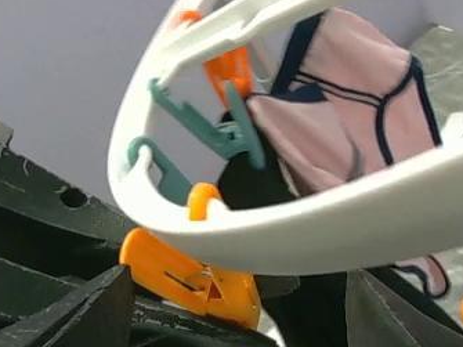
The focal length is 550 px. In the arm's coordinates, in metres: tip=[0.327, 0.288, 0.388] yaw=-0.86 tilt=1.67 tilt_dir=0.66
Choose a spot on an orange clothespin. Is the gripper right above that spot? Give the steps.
Orange clothespin: pixel (205, 291)
Spot straight below the gripper: below the image
Error right in the image ≈ -0.019 m
Error up in the image ≈ 0.011 m
Image right, in the arm's axes = (cos(yaw), sin(yaw)) = (cos(-0.86), sin(-0.86)) = (0.652, -0.758)
Image up, in the arm's axes = (-sin(yaw), cos(yaw)) = (0.758, 0.652)
Move = error right × image right + error up × image up = -0.019 × (0.652, -0.758) + 0.011 × (0.758, 0.652) = (-0.004, 0.022) m
Goal = tip + move = (0.327, 0.288) + (-0.004, 0.022) = (0.323, 0.310) m
Distance to move = √((-0.004)² + 0.022²) = 0.022 m
Lined up (within 0.02 m)? 0.022 ≥ 0.02, so no
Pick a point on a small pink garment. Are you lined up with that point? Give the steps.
Small pink garment: pixel (346, 111)
Spot straight below the gripper: below the image
Error right in the image ≈ 0.028 m
Error up in the image ≈ 0.114 m
Image right, in the arm's axes = (cos(yaw), sin(yaw)) = (cos(-0.86), sin(-0.86)) = (0.652, -0.758)
Image up, in the arm's axes = (-sin(yaw), cos(yaw)) = (0.758, 0.652)
Move = error right × image right + error up × image up = 0.028 × (0.652, -0.758) + 0.114 × (0.758, 0.652) = (0.105, 0.053) m
Goal = tip + move = (0.327, 0.288) + (0.105, 0.053) = (0.432, 0.341) m
Distance to move = √(0.105² + 0.053²) = 0.118 m
Lined up (within 0.02 m)? 0.118 ≥ 0.02, so no
